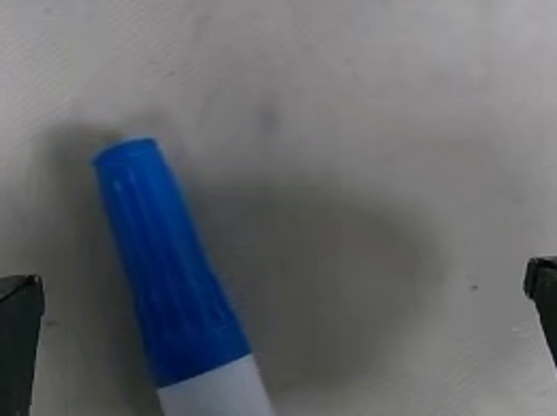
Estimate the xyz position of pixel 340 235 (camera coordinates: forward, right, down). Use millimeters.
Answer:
(126, 9, 4)

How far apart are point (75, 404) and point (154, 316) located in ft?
0.06

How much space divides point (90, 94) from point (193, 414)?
0.164 feet

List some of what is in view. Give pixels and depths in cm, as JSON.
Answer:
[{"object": "blue-capped marker", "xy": [216, 404], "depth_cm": 11.1}]

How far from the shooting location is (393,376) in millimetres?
124

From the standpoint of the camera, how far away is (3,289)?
0.09 m

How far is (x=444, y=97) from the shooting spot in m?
0.13

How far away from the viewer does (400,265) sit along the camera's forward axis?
0.13 meters

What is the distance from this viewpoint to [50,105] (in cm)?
12.5

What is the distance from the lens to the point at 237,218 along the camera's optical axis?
0.410 ft

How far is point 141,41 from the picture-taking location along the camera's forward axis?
5.03 inches

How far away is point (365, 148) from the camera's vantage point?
0.13 metres

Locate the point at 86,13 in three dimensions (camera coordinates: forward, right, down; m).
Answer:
(0.127, -0.030, -0.030)

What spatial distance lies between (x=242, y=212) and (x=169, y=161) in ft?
0.04
